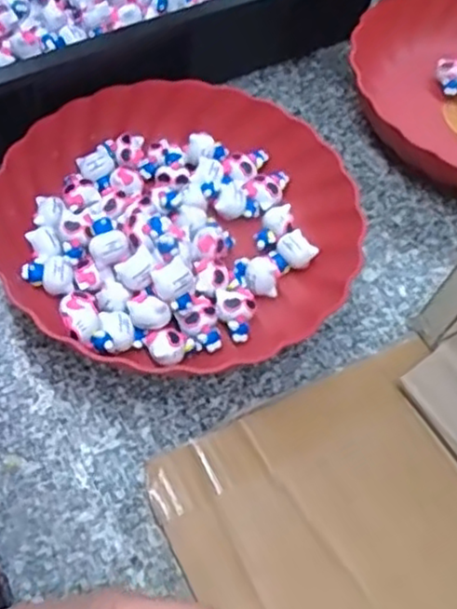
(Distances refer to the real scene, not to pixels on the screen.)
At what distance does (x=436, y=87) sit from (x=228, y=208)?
0.808 ft

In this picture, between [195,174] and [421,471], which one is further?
[195,174]

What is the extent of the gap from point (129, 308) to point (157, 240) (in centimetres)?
4.9

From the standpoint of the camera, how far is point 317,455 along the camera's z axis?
0.406m

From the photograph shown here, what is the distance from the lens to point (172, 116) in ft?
1.689

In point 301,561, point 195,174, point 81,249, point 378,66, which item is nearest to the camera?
point 301,561

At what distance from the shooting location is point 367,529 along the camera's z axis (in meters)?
0.389

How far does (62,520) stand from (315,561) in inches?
5.51

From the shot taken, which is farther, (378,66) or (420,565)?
(378,66)

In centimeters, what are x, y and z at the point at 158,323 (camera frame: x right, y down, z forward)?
(-4.4, 1.2, 42.1)

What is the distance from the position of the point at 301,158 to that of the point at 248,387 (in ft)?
0.584

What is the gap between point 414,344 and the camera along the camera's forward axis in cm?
45.5

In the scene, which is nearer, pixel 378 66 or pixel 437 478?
pixel 437 478

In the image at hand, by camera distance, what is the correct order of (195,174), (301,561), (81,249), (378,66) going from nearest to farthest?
(301,561) → (81,249) → (195,174) → (378,66)

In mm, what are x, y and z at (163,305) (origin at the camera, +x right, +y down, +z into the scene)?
(-41, 1, 419)

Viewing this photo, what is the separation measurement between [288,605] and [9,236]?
28.4 centimetres

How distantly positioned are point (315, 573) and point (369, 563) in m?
0.030

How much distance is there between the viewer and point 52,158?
0.488 meters

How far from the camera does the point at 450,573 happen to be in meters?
0.382

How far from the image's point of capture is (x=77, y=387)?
1.399 ft

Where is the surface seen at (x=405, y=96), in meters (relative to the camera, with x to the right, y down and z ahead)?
(0.153, -0.183, 0.601)

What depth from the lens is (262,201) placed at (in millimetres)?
500

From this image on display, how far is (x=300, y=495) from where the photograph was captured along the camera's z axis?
394 millimetres
